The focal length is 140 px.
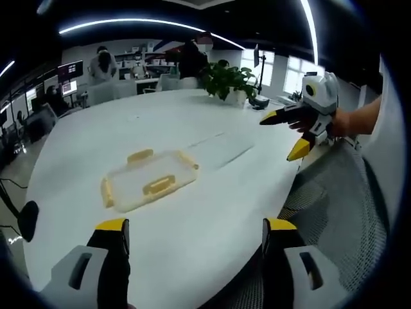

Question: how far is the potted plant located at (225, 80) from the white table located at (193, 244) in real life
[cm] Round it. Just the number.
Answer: 81

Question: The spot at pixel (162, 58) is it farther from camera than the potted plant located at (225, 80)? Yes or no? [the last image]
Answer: yes

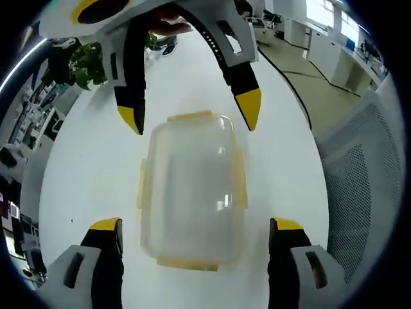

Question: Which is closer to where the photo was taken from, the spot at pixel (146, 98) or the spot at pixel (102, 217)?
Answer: spot at pixel (102, 217)

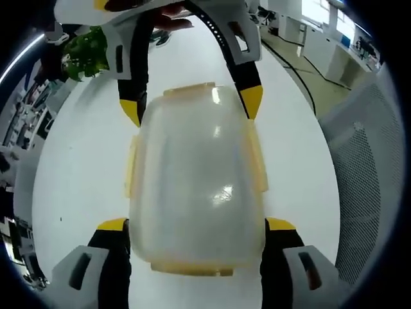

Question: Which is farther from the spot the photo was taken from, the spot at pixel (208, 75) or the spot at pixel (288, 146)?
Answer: spot at pixel (208, 75)

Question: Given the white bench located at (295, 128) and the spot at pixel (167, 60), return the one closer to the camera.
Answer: white bench located at (295, 128)

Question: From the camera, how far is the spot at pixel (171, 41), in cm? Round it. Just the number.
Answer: 43

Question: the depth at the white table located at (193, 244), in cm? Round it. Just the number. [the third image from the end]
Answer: 16

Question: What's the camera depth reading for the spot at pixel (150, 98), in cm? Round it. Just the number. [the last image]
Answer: 26

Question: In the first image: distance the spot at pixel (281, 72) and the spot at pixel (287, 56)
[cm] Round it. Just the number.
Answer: 82

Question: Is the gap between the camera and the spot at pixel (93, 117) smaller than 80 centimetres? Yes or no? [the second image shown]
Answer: yes

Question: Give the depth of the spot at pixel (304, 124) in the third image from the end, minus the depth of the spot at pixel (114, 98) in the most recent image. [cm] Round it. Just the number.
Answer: -4

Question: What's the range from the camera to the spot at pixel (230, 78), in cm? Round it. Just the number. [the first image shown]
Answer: 71

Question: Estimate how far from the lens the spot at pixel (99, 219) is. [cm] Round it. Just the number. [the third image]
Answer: 17

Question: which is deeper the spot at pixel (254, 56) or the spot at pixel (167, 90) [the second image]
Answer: spot at pixel (167, 90)

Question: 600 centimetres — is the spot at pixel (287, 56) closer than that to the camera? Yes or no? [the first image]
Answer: yes

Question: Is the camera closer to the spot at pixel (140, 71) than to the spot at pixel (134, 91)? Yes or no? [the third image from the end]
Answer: no

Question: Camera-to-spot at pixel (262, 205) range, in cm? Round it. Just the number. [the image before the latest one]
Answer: 17

